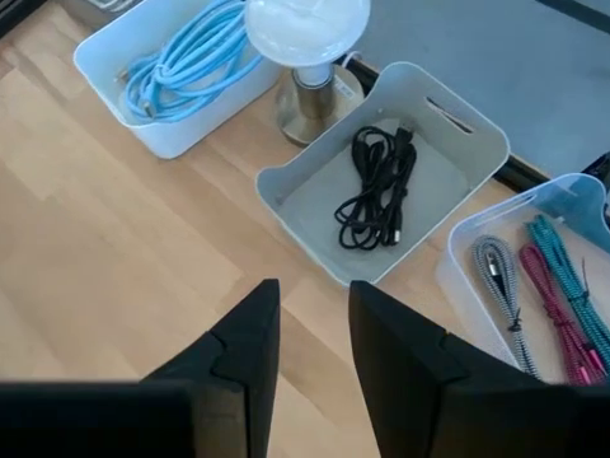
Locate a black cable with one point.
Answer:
(395, 178)

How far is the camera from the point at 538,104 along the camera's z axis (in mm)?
1431

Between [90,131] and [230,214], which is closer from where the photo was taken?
[230,214]

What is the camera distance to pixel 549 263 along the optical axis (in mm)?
389

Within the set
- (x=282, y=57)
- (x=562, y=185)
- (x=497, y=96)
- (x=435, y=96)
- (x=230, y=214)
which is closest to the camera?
(x=282, y=57)

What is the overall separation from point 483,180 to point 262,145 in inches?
9.01

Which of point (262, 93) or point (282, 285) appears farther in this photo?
point (262, 93)

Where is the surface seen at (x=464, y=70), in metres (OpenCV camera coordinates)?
(0.559, -0.558, 1.484)

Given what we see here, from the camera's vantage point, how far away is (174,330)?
15.73 inches

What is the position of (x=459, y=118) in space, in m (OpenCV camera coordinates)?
(0.142, -0.102, 0.390)

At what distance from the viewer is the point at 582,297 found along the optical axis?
37.5 centimetres

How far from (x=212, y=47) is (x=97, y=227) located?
22.7cm

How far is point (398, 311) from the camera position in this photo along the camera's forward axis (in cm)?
8.7

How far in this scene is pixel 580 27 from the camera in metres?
1.52

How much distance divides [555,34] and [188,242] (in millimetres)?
1645

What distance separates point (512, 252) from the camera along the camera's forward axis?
0.40 metres

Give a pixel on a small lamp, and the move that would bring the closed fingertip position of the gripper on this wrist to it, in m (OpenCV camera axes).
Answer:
(306, 37), offset (-0.003, -0.159, 0.194)

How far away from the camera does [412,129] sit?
1.470 ft

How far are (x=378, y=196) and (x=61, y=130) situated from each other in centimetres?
38.4
